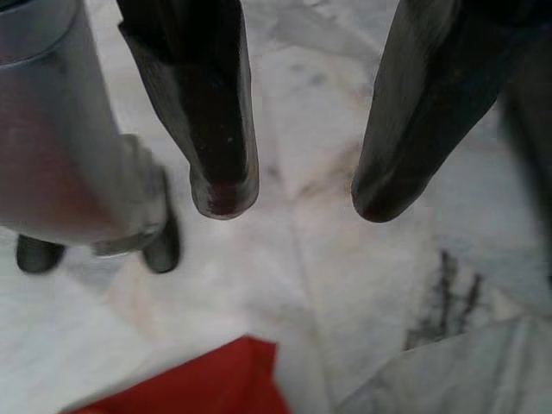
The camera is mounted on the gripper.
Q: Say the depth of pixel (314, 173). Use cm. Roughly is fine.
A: 65cm
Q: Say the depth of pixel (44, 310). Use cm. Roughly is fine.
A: 55cm
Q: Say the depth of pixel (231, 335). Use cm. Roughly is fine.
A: 58cm
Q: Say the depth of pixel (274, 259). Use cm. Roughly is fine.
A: 61cm
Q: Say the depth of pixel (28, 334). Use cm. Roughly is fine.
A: 54cm
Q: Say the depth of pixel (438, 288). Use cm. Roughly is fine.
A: 64cm
